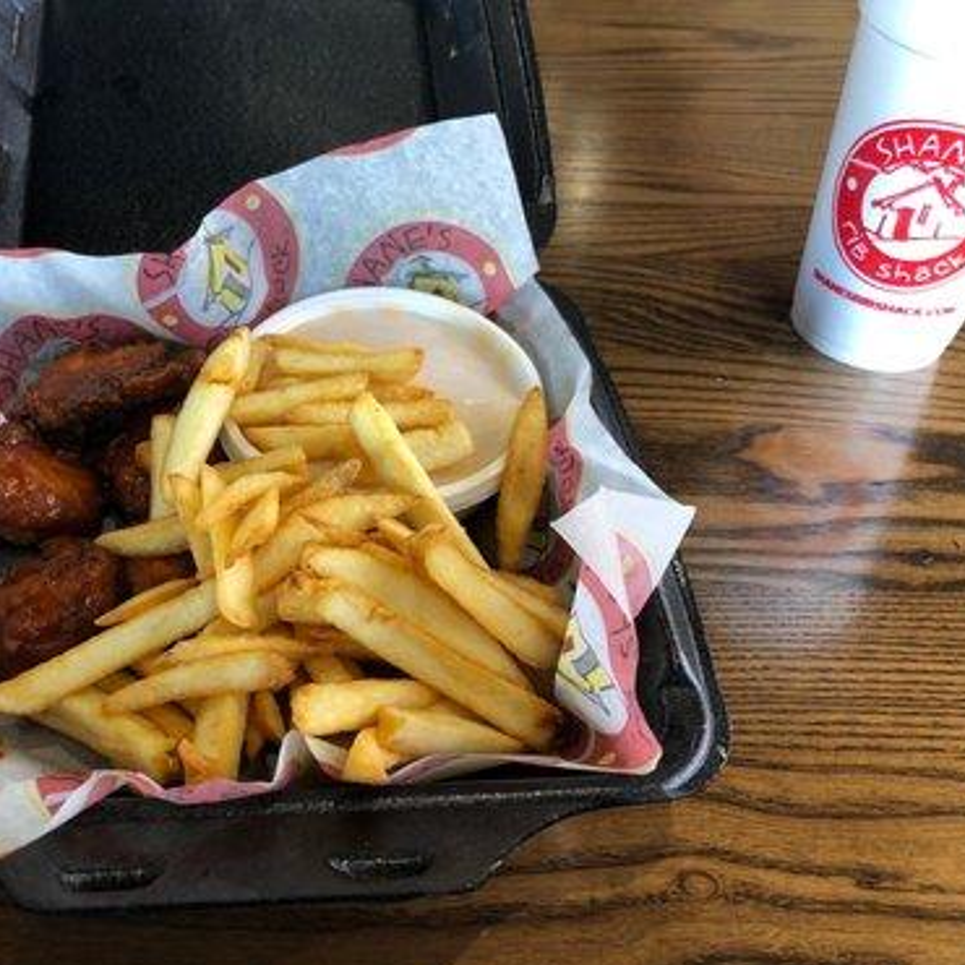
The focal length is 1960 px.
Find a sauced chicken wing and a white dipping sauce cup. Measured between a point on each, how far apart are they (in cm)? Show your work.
Sauced chicken wing: pixel (108, 384), depth: about 59.6 cm
White dipping sauce cup: pixel (444, 371), depth: about 62.1 cm
Difference in the image plane: about 10.4 cm
Depth difference = 62.1 - 59.6 = 2.5 cm
Distance = sqrt(difference in the image plane^2 + depth difference^2) = sqrt(10.4^2 + 2.5^2) = 10.7 cm
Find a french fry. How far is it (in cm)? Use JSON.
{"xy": [439, 666], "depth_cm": 50.3}
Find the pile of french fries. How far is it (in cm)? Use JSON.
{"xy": [309, 590], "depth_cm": 50.0}
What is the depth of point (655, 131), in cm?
75.6
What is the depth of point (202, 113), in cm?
72.0
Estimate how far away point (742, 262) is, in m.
0.695
